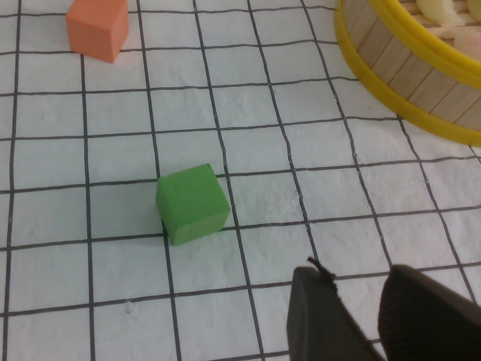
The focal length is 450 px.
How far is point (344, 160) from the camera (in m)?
0.342
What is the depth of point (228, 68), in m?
0.373
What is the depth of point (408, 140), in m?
0.358
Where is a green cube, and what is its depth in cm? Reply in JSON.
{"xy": [192, 203], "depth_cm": 27.0}
